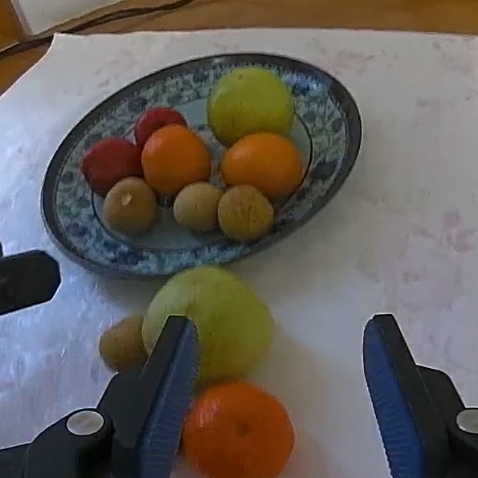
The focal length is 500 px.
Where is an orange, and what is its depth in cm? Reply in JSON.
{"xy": [240, 435], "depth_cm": 14.1}
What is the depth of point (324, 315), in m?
0.20
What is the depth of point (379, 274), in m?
0.21
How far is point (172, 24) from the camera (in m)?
0.43
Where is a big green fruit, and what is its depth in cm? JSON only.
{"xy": [235, 327], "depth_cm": 16.0}
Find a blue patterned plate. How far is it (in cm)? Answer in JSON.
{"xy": [324, 131], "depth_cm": 26.1}
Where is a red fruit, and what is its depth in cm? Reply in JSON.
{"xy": [111, 160], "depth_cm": 24.1}
